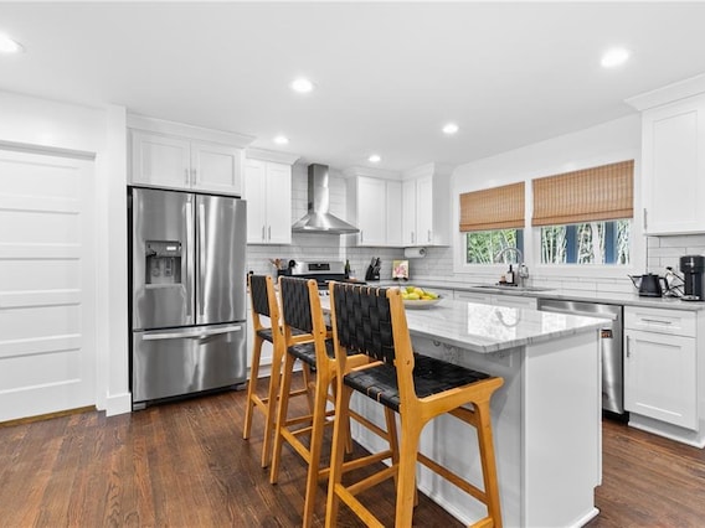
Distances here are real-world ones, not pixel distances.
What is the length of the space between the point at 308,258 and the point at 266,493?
10.6 feet

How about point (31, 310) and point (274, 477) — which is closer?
point (274, 477)

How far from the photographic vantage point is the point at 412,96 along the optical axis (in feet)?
9.65

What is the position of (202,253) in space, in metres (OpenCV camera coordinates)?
(-1.32, -0.09, 3.46)

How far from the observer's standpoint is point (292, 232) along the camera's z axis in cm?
481

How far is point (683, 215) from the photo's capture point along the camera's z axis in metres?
2.83

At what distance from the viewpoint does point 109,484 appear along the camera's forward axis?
6.98 feet

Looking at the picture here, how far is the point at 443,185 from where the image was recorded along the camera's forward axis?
5.12 m

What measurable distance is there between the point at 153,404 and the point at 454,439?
105 inches

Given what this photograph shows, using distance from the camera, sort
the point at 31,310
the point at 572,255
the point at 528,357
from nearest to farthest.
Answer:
the point at 528,357
the point at 31,310
the point at 572,255

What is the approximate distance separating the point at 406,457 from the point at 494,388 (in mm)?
433

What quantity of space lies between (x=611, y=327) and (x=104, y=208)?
4061mm

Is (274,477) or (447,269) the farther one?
(447,269)

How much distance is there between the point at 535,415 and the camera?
156 cm

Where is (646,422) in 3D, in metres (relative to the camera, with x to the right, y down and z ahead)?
(2.10, 1.13, 2.82)

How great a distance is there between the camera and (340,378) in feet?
5.33

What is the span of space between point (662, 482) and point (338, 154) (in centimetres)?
389

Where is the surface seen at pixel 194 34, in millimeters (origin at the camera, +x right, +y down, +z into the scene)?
(-863, -1255, 2133)

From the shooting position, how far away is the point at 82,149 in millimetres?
3113

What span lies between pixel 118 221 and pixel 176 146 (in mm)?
847

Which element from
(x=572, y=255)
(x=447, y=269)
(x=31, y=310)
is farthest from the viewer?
(x=447, y=269)

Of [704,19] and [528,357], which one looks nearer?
[528,357]

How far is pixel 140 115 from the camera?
3.27 metres
